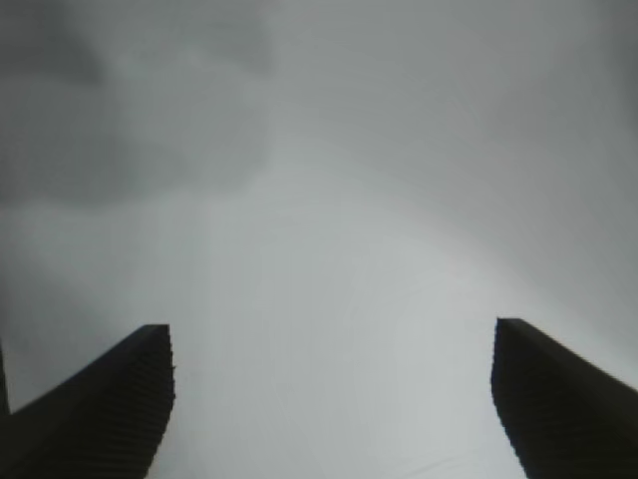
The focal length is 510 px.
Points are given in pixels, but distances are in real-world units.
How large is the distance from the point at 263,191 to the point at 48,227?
5.15 inches

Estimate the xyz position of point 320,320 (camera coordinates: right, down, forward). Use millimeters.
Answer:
(-1, 59, 324)

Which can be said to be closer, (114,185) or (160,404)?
(160,404)

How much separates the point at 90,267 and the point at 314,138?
0.158 m

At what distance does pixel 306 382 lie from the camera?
0.330 m

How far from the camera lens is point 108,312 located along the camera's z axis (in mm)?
318

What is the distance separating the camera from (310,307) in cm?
32.3

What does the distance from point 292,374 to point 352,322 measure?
5.1 cm

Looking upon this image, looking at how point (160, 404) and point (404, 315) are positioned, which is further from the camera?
point (404, 315)

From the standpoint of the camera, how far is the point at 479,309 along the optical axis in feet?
1.089

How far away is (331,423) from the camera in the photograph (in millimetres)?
335

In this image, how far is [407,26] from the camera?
0.995 ft

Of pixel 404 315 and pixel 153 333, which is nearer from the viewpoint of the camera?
pixel 153 333

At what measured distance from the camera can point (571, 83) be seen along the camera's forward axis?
0.314 meters

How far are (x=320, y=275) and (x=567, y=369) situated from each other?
0.232 meters

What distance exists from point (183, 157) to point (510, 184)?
0.200 m

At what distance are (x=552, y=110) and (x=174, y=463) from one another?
1.072 feet

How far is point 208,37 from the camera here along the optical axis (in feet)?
0.973

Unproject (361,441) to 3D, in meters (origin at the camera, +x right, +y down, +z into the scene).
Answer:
(0.026, 0.140, 0.338)

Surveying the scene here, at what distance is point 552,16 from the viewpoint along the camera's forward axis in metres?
0.309

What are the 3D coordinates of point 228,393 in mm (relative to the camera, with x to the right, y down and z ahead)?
(-60, 106, 330)
